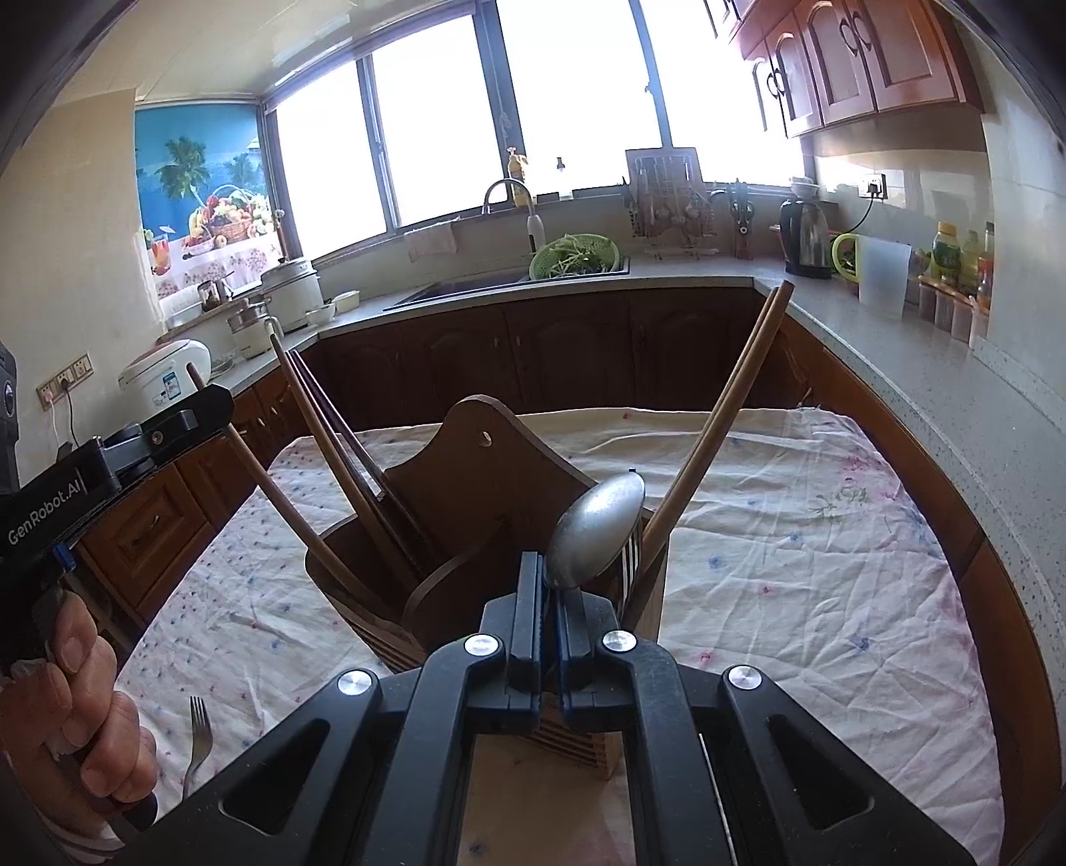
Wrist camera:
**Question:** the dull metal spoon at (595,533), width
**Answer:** 1.7 cm, roughly.

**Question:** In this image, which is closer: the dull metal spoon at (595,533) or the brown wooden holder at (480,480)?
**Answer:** Pretty sure it's the dull metal spoon.

